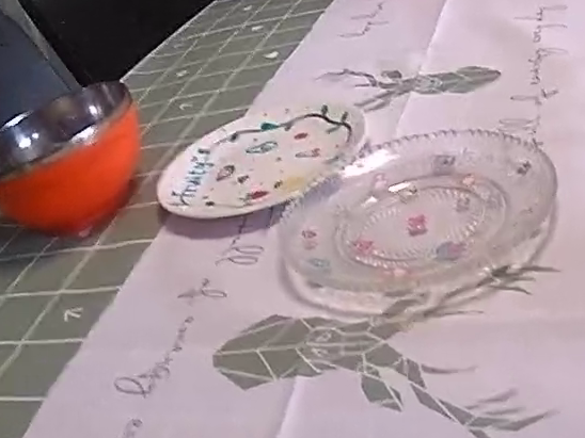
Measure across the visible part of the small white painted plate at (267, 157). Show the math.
Physical size ≈ 14.2 cm
Opposite edges: (157, 194), (363, 125)
Size in pixels = √((363 - 157)² + (194 - 125)²) = 217 px
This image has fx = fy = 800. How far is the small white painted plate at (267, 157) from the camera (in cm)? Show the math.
Distance = focal length × physical size / size in pixels = 800 × 14.2 / 217 = 52.4 cm
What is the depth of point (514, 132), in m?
0.475
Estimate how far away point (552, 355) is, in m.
0.314
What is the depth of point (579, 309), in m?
0.333
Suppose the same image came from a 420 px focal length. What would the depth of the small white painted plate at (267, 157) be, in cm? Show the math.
Distance = focal length × physical size / size in pixels = 420 × 14.2 / 217 = 27.5 cm
